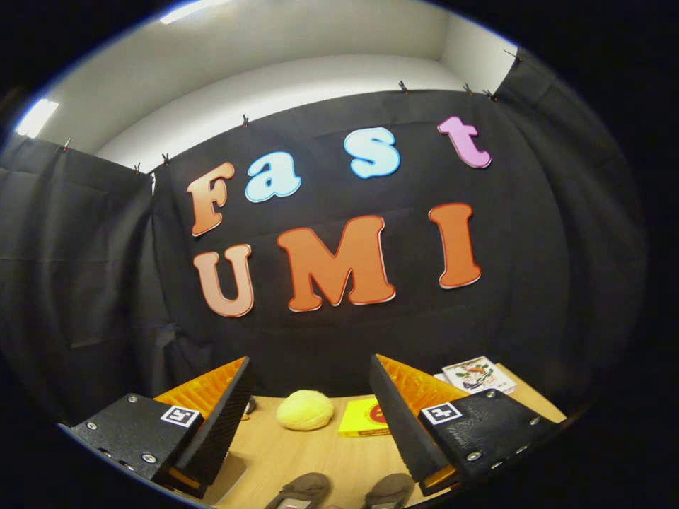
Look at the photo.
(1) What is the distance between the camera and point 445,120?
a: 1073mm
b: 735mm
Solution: b: 735mm
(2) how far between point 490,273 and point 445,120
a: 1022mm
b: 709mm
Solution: b: 709mm
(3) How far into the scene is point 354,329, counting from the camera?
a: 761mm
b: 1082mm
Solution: a: 761mm
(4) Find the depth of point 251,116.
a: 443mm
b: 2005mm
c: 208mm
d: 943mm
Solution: d: 943mm
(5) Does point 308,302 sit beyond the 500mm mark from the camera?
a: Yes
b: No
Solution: a: Yes
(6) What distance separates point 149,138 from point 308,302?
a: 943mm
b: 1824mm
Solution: b: 1824mm
